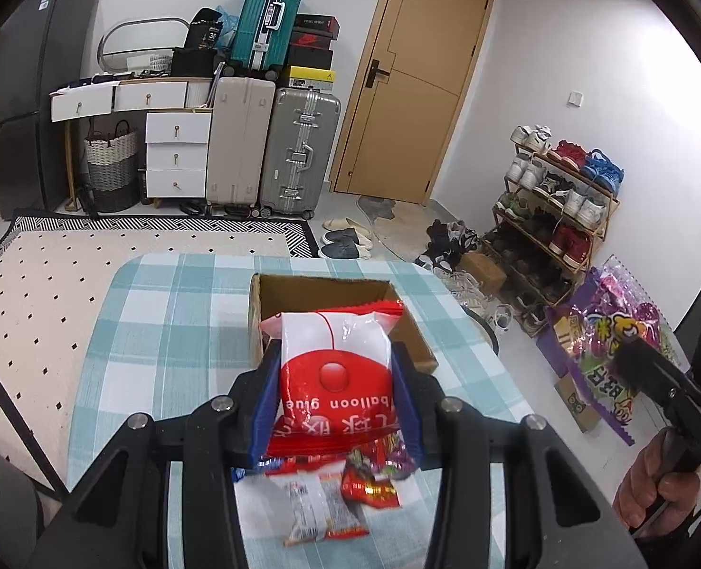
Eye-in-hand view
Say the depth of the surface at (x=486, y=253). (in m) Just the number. 1.802
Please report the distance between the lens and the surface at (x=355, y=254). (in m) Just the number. 1.481
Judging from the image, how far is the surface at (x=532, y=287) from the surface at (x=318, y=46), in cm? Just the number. 183.2
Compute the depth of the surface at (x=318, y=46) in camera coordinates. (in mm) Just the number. 1222
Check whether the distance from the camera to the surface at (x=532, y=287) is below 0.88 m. No.
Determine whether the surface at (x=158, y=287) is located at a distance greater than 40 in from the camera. No.
